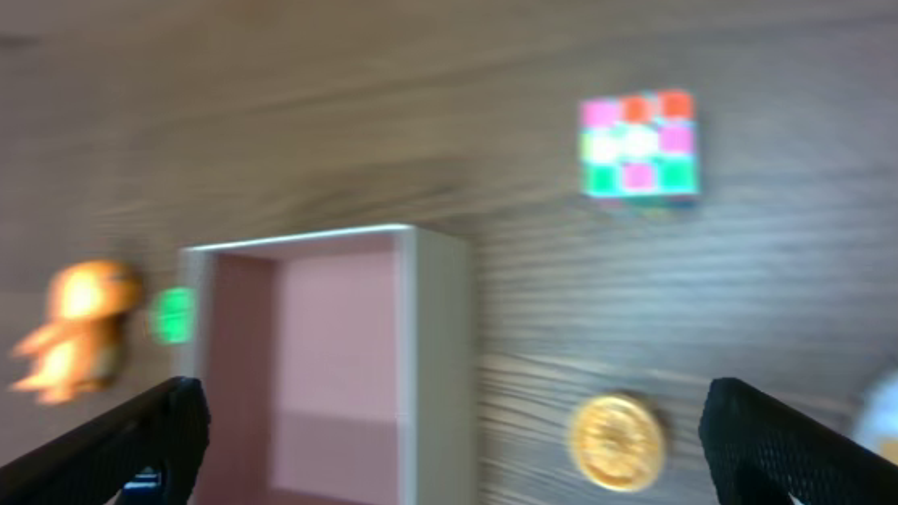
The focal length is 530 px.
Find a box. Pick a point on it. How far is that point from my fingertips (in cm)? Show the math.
Where the fingertips would meet: at (445, 408), depth ≈ 9.5 cm
Box: at (328, 352), depth ≈ 42.4 cm
Forward = object depth - fingertip depth = 42.4 - 9.5 = 32.9 cm
Right of the fingertips ≈ -9.6 cm
Down from the fingertips ≈ 7.6 cm
Total distance = √(forward² + right² + down²) = √(32.9² + (-9.6)² + 7.6²) = 35.1 cm
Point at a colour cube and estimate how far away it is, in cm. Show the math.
Pixel: (639, 155)
Edge pixels: (580, 154), (695, 147)
Size in pixels = √((695 - 580)² + (154 - 147)²) = 115 px
Real size ≈ 5.9 cm
Distance = focal length · real size / size in pixels = 530 · 5.9 / 115 = 27.2 cm
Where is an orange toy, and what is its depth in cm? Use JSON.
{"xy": [73, 346], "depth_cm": 51.6}
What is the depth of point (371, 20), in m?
0.470
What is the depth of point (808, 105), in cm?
29.6
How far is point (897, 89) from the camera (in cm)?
27.8
